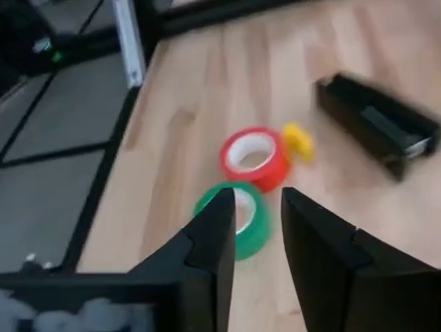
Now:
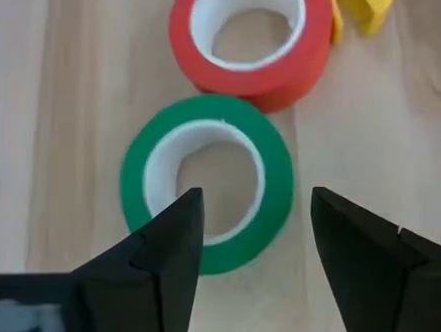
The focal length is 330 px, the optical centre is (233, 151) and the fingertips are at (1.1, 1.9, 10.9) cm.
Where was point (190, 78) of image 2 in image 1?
[226, 174]
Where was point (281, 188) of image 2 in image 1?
[265, 223]
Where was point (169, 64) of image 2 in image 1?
[218, 173]
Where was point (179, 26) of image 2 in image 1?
[224, 155]
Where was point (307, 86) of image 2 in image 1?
[280, 178]
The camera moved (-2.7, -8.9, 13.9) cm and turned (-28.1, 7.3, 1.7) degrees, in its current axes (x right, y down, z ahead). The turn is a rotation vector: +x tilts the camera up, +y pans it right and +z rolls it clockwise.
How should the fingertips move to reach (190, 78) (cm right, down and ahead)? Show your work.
Match in image 1: (226, 174)
Lens distortion: small
With the camera's turn undone = (226, 174) rotated by (28.1, -7.3, -1.7) degrees = (178, 3)
Shift in y = 3 - 78 = -75 px
Pixels from centre = 3 - 151 = -148 px
Depth = (focal length * move down - pixels from centre * move ahead) / shift = (330 * (-8.9) - (-148) * 13.9) / (-75) = (-2937 - (-2057.2)) / (-75) = -879.8 / (-75) = 11.7 cm
Right of the camera = (x - centre x) * depth / focal length = (190 - 233) * 11.7 / 330 = -1.5 cm
Down from the camera = (y - centre y) * depth / focal length = (78 - 151) * 11.7 / 330 = -2.6 cm
Offset = (right, down, depth) - fingertips = (-1.5, -2.6, 11.7) - (1.1, 1.9, 10.9) = (-2.6, -4.5, 0.8) cm
Between the fingers? no
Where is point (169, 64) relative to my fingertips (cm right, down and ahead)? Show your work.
Match in image 1: (218, 173)
Lens distortion: small
With the camera's turn undone = (218, 173) rotated by (28.1, -7.3, -1.7) degrees = (169, 2)
Shift in y = 2 - 64 = -62 px
Pixels from centre = 2 - 151 = -149 px
Depth = (focal length * move down - pixels from centre * move ahead) / shift = (330 * (-8.9) - (-149) * 13.9) / (-62) = (-2937 - (-2071.1)) / (-62) = -865.9 / (-62) = 14.0 cm
Right of the camera = (x - centre x) * depth / focal length = (169 - 233) * 14.0 / 330 = -2.7 cm
Down from the camera = (y - centre y) * depth / focal length = (64 - 151) * 14.0 / 330 = -3.7 cm
Offset = (right, down, depth) - fingertips = (-2.7, -3.7, 14.0) - (1.1, 1.9, 10.9) = (-3.8, -5.6, 3.1) cm
Between the fingers? no
